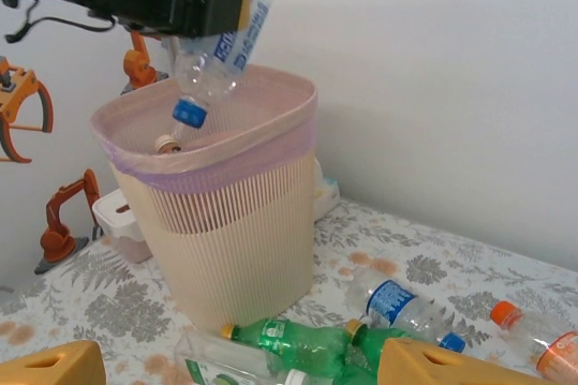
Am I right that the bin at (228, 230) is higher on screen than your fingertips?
Yes
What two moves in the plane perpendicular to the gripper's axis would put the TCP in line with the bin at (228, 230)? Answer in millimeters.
12 mm left, then 160 mm down
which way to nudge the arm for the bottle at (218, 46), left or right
Left
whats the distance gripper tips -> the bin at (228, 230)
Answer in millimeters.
About 380 mm
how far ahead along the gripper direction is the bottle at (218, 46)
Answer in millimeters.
About 325 mm
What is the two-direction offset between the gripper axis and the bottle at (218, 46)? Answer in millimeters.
19 mm left, then 35 mm up
